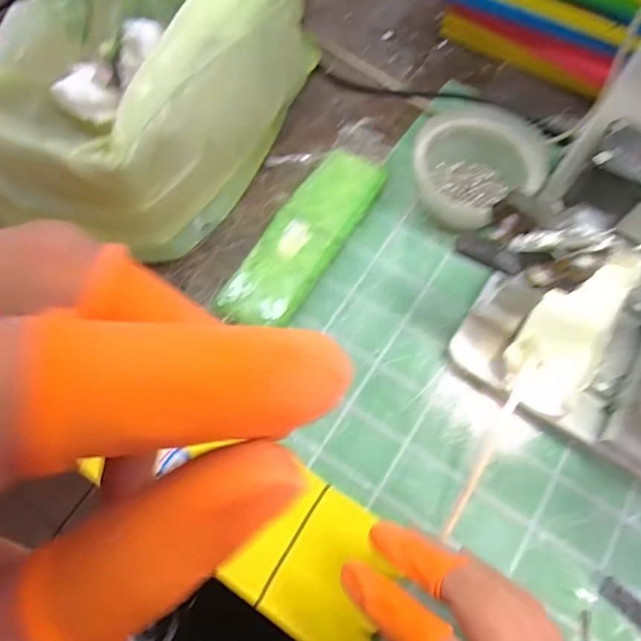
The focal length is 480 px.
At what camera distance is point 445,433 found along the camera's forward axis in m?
0.336

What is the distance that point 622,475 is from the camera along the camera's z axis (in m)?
0.329

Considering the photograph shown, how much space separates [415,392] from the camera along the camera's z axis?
0.349 metres

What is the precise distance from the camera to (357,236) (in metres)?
0.394

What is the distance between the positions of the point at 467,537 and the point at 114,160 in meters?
0.326

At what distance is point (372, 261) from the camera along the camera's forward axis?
0.390 meters

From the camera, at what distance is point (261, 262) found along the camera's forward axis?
1.222ft

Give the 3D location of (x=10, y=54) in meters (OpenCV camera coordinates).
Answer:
(-0.210, -0.180, 0.323)

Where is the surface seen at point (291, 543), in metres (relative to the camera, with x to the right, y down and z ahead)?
(-0.018, 0.139, 0.298)

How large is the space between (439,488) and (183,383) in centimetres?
29.4

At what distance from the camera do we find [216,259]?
39.0 cm

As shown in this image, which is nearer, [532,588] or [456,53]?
[532,588]

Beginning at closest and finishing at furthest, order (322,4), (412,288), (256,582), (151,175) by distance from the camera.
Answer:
(256,582) → (151,175) → (412,288) → (322,4)

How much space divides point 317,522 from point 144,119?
0.911ft

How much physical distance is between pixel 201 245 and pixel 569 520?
336 mm

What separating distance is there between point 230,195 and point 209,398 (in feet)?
1.182

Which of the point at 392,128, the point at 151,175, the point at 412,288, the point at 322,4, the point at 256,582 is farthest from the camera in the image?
the point at 322,4

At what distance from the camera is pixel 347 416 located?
1.117ft

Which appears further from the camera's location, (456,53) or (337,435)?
(456,53)

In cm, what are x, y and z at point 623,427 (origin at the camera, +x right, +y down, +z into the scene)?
(19.0, 6.7, 29.9)

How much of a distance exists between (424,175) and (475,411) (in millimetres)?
184

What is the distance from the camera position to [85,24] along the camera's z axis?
0.374m

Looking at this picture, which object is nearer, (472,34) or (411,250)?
(411,250)
